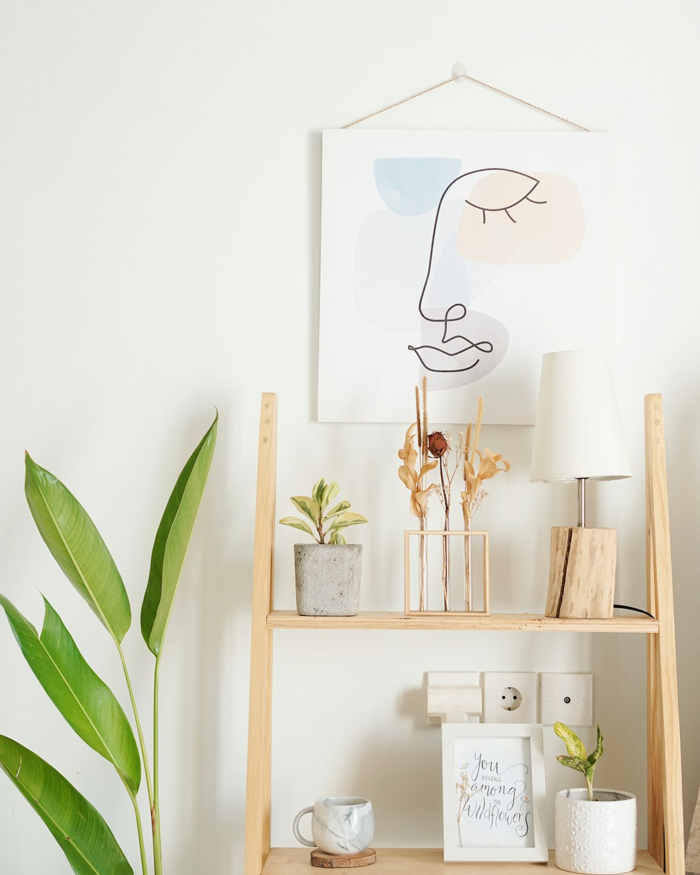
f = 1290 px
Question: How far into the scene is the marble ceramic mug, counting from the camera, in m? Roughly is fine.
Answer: 1.8

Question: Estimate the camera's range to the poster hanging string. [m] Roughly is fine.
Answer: 2.0

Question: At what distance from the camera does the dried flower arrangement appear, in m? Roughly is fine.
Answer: 1.9

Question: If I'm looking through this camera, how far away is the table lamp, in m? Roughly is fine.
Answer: 1.8

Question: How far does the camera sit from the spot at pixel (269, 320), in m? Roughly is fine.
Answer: 2.0

